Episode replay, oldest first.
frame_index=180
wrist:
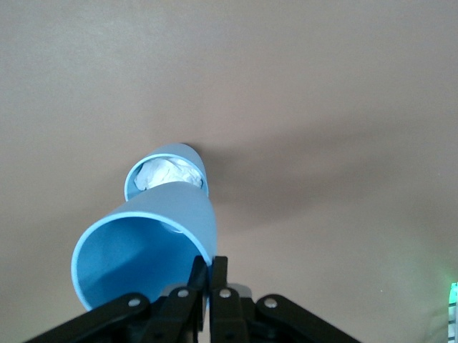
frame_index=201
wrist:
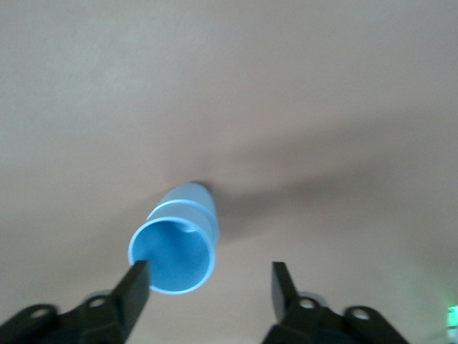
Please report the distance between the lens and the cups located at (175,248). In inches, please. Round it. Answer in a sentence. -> It's roughly 13 inches from the lens.
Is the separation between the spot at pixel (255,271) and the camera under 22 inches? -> Yes
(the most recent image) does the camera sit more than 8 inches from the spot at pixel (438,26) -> Yes
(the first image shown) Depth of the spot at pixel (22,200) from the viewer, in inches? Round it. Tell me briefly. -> About 14 inches from the camera.
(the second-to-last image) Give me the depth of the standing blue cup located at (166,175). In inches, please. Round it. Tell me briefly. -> Estimated at 11 inches.
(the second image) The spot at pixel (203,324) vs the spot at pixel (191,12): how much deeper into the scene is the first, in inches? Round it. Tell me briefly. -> 5 inches behind.
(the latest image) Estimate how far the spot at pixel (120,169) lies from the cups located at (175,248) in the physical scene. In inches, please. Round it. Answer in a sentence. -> I'd say 5 inches.
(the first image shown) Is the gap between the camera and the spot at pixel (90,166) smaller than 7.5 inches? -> No
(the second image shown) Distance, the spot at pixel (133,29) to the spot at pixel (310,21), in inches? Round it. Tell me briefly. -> About 8 inches.
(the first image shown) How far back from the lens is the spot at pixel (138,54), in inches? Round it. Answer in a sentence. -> I'd estimate 12 inches.
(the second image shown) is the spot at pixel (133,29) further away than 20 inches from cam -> No
